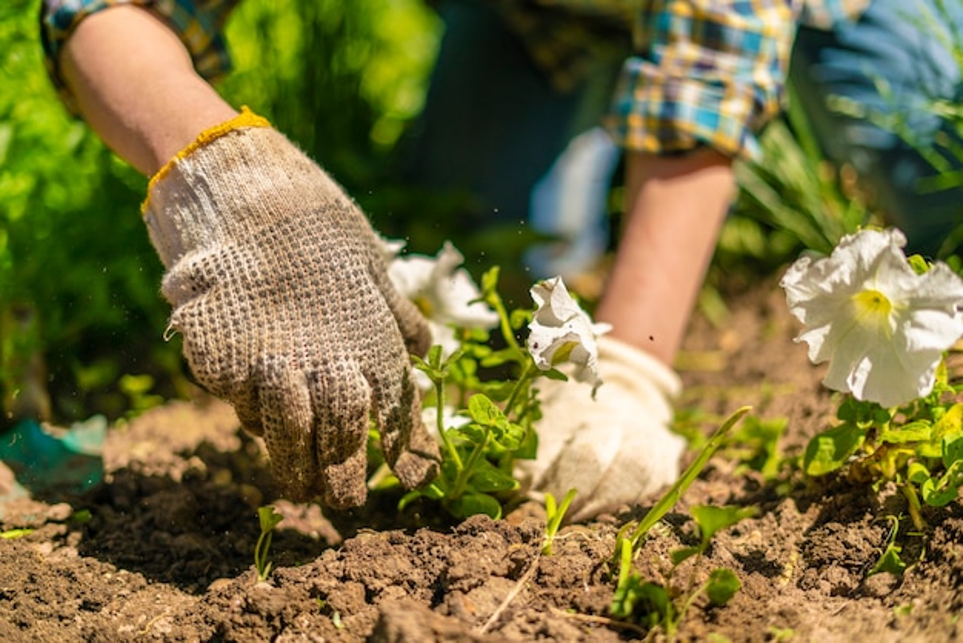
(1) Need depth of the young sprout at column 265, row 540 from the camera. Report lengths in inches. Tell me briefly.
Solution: The camera is 27.9 in from the young sprout at column 265, row 540.
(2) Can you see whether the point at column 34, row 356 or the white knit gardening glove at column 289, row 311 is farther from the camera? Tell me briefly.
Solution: The point at column 34, row 356 lies farther out.
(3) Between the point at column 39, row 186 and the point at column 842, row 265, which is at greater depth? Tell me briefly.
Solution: The point at column 39, row 186 is farther.
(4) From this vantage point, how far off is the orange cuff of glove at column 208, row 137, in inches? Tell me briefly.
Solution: Looks like 25.8 in.
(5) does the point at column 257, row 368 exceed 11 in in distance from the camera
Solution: yes
